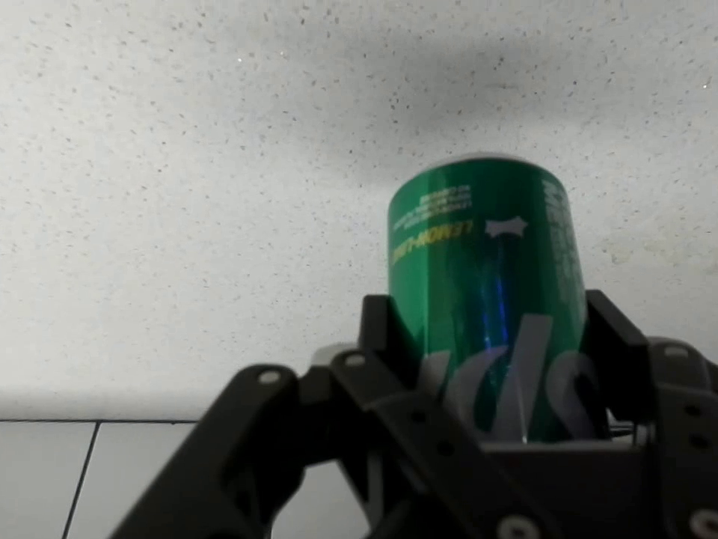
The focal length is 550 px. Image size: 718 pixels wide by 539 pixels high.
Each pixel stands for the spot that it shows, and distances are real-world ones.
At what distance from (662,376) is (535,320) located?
3.1 centimetres

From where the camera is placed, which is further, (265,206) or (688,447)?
(265,206)

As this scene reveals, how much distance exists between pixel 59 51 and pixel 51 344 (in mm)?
315

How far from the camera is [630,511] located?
80 millimetres

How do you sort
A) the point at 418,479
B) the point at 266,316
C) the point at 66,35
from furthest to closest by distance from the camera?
the point at 266,316 > the point at 66,35 > the point at 418,479

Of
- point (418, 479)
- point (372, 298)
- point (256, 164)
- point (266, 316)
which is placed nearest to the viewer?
point (418, 479)

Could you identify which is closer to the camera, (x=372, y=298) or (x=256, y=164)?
(x=372, y=298)

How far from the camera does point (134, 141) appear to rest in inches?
12.87

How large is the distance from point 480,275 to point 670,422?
5.8 cm

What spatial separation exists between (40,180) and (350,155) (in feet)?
0.643

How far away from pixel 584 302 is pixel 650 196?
0.265 meters

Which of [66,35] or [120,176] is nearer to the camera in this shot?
[66,35]

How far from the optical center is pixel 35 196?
0.362 meters

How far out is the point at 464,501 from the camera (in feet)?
0.242

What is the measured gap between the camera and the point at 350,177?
1.146 feet

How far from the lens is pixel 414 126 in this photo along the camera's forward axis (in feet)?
1.045

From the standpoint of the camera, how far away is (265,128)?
0.319 meters

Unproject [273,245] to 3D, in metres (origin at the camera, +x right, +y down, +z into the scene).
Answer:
(-0.062, -0.018, 0.402)

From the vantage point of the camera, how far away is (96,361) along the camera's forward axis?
0.535 metres

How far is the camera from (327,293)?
450mm

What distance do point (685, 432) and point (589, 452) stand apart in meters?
0.016

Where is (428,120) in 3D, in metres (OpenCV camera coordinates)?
(0.040, -0.087, 0.316)

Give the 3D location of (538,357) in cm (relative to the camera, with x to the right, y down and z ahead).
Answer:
(4.2, 2.1, 12.7)
